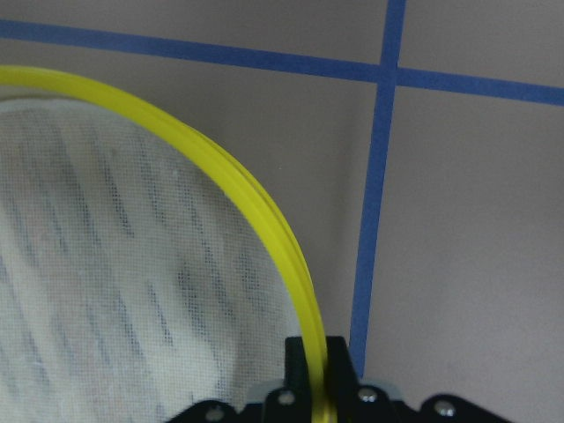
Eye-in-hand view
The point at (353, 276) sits 8.9 in from the camera.
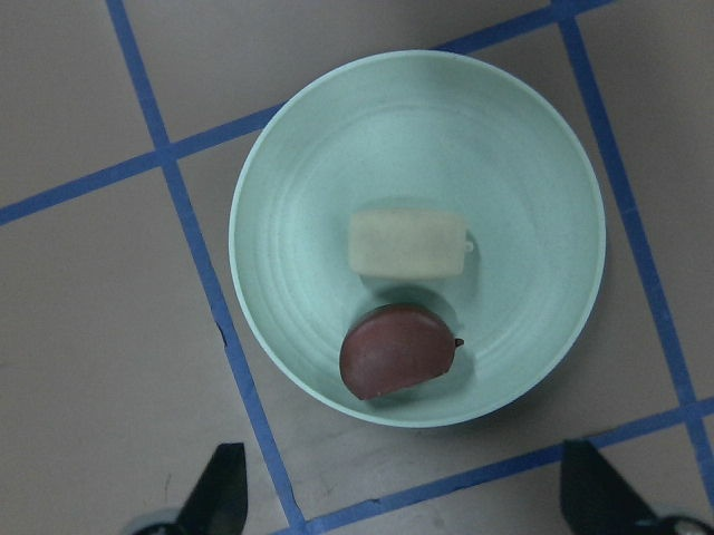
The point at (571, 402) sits 10.8 in from the camera.
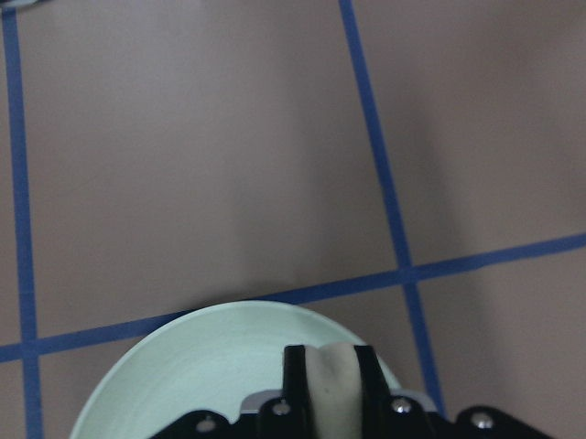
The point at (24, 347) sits 10.1 in from the camera.
